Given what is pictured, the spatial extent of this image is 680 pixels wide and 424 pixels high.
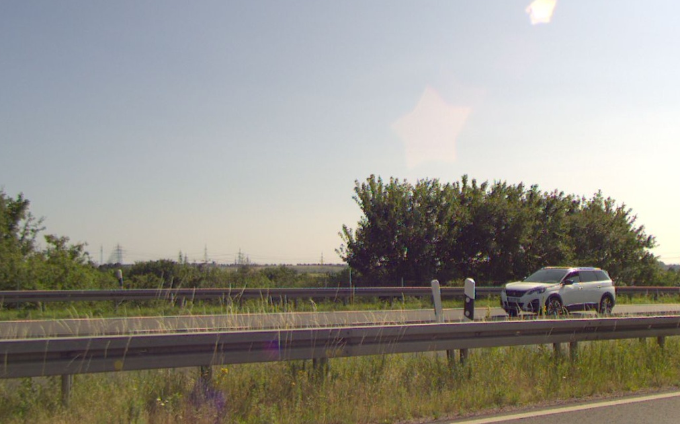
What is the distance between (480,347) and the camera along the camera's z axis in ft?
28.2

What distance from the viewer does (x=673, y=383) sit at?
7.90 m

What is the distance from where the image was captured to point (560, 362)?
26.2 feet

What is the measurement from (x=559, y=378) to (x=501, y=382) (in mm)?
1055

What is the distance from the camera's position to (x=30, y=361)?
521 centimetres

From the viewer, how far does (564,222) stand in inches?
1299

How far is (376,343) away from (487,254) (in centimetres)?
2609

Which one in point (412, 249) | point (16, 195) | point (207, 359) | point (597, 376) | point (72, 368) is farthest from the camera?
point (412, 249)

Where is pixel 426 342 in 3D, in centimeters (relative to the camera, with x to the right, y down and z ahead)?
(100, 144, 740)

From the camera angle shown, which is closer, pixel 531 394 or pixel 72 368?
pixel 72 368

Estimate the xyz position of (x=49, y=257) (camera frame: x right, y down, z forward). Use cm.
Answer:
(-1040, 158, 2333)

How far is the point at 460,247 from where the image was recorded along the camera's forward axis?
3098 cm

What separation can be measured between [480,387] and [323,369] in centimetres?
184

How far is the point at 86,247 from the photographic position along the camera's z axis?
83.9 feet

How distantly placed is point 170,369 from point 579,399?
172 inches

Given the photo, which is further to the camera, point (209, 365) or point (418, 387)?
point (418, 387)

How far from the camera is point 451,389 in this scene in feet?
23.4

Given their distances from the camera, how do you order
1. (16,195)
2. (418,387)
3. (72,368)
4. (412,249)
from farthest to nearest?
(412,249)
(16,195)
(418,387)
(72,368)

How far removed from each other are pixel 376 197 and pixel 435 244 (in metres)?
5.14

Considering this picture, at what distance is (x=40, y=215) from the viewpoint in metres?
22.9

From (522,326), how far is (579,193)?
31.3 meters

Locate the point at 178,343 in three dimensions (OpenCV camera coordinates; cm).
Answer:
(-150, 118, 602)

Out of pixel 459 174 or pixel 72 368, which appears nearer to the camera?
pixel 72 368
